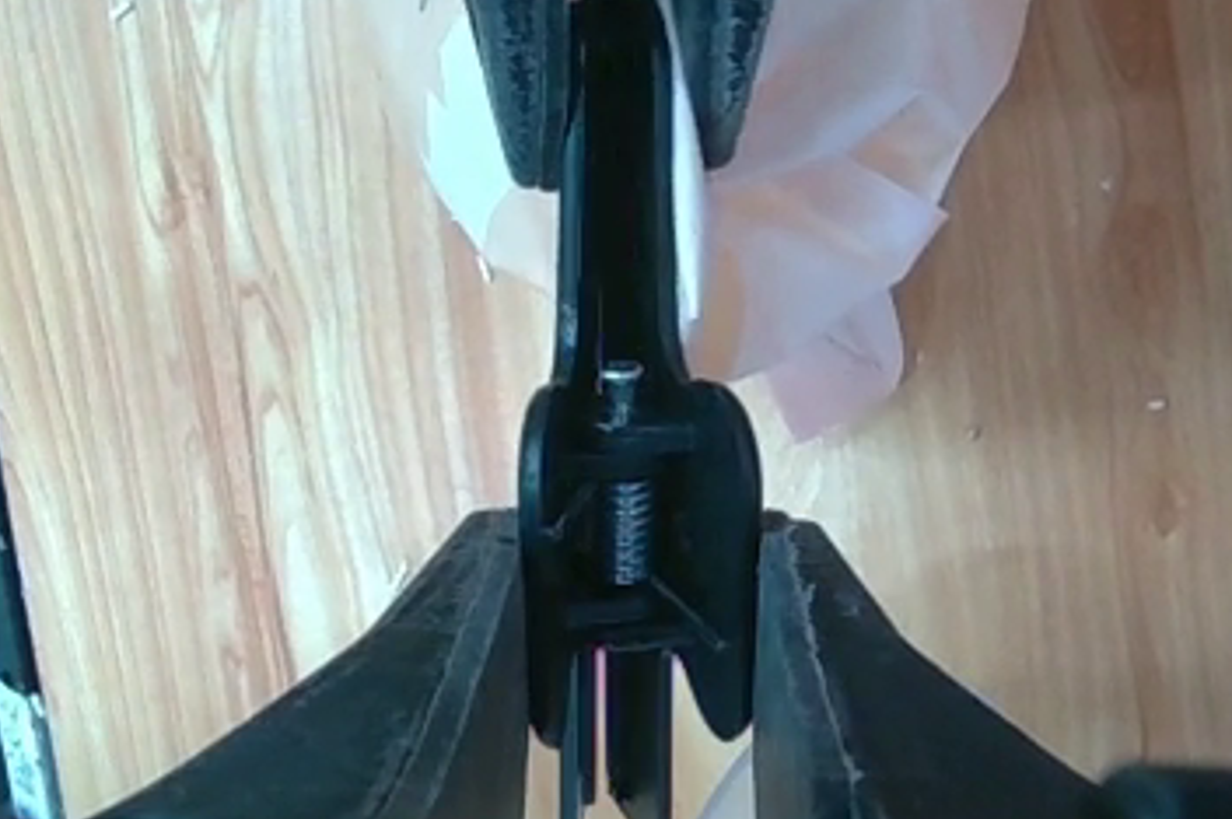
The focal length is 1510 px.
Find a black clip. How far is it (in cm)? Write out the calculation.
Pixel: (642, 456)
Edge pixels: (526, 421), (747, 421)
Size in pixels = 747 − 526 = 221 px
Real size ≈ 2.0 cm
Depth = focal length × real size ÷ size in pixels = 1510 × 2.0 ÷ 221 = 13.7 cm
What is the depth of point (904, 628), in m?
0.305
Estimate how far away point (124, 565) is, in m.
0.352
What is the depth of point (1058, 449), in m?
0.293
